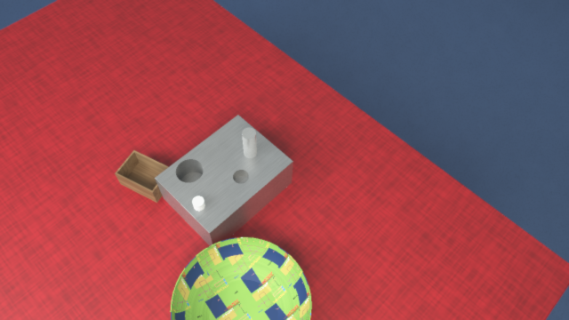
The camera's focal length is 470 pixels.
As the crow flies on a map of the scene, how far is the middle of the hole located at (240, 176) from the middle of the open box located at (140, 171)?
15.6 centimetres
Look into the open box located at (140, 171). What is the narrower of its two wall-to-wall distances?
4.4 centimetres
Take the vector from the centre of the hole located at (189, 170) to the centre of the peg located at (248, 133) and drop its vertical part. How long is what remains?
9.3 centimetres
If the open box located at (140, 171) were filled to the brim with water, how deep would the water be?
3.1 centimetres
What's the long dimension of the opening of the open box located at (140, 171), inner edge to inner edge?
6.5 centimetres
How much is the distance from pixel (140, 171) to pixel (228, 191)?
17.9 centimetres
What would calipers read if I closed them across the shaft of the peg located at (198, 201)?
1.6 centimetres
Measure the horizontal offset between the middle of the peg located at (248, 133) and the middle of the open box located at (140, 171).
16.6 centimetres
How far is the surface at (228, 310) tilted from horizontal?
0°
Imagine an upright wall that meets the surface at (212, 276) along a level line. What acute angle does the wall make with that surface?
49°
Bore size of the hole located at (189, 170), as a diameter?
4.0 centimetres
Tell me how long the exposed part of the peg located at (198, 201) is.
1.4 centimetres
